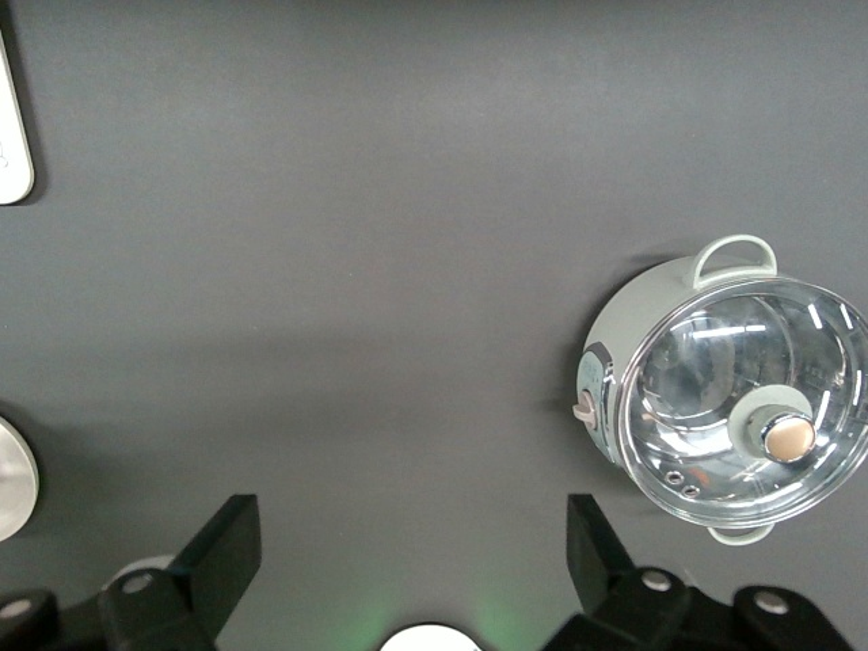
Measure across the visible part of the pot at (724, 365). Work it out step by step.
Real size: about 27.0 cm
Edge pixels: (626, 285), (839, 485)
Size in the image = sqrt((839 - 626)^2 + (485 - 285)^2) = 292 px
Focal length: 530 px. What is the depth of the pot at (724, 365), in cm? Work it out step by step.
Depth = focal length * real size / size in the image = 530 * 27.0 / 292 = 49.0 cm
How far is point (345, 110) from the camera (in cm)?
52.2
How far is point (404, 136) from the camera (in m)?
0.53
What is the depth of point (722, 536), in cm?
56.3
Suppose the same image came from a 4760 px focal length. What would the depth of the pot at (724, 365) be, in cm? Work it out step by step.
Depth = focal length * real size / size in the image = 4760 * 27.0 / 292 = 440.1 cm
